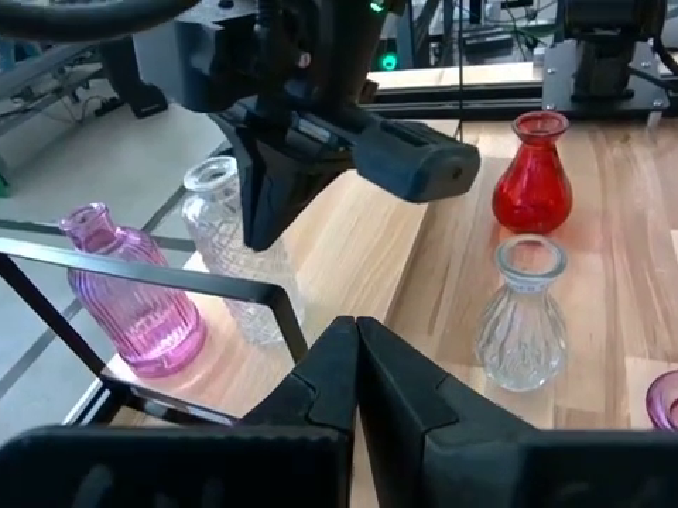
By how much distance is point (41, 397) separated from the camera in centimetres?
148.2

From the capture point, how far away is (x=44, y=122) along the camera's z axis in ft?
11.844

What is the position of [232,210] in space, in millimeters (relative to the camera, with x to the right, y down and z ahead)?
(-62, -25, 261)

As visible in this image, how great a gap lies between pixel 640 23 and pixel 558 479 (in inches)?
22.77

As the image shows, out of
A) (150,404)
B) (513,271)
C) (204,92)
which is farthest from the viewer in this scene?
(150,404)

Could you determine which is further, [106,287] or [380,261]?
[380,261]

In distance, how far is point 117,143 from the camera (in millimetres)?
3030

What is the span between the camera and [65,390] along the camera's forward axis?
1.485 metres

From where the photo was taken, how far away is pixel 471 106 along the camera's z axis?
2.000ft

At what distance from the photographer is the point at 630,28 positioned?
18.98 inches

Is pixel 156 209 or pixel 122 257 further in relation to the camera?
pixel 156 209

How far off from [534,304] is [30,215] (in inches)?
114.17

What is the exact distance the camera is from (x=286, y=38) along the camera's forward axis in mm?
166

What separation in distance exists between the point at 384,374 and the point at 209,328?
30.2 cm

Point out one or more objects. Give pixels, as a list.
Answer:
- clear vase (233,254)
- pink vase (132,288)

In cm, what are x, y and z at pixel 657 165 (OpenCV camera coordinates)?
(32.2, -8.9, 47.5)

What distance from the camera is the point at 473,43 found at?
2496mm

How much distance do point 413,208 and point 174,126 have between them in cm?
300.9
